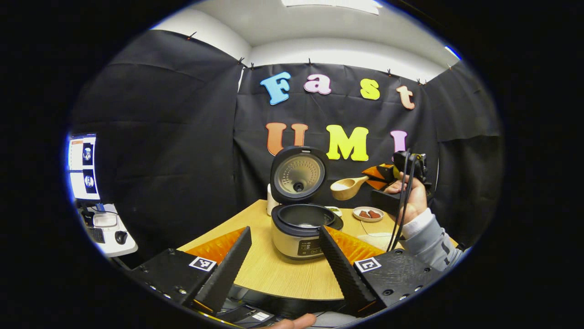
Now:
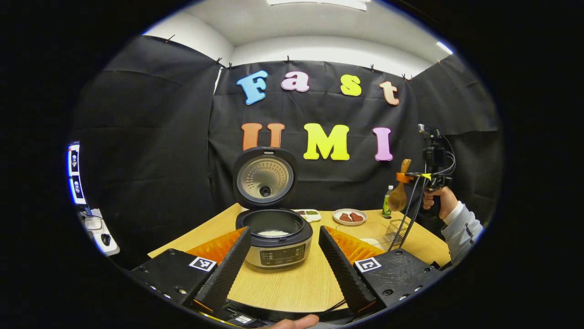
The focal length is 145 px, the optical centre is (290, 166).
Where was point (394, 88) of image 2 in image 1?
[410, 93]
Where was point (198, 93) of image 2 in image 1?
[222, 92]
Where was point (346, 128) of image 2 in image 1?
[366, 130]
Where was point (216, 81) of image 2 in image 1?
[239, 80]
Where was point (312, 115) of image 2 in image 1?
[334, 117]
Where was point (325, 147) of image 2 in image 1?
[345, 148]
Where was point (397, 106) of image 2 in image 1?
[412, 110]
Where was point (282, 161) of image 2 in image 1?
[317, 159]
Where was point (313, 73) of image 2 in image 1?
[334, 76]
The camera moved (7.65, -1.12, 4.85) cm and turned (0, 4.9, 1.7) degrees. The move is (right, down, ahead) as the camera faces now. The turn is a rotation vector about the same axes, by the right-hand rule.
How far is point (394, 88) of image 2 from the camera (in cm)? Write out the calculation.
Match in image 1: (410, 93)
Lens distortion: too large to triangulate
Depth by eye ≈ 92.3 cm
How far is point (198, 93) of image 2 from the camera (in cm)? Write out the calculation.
Match in image 1: (222, 92)
Lens distortion: too large to triangulate
Depth by eye ≈ 81.2 cm
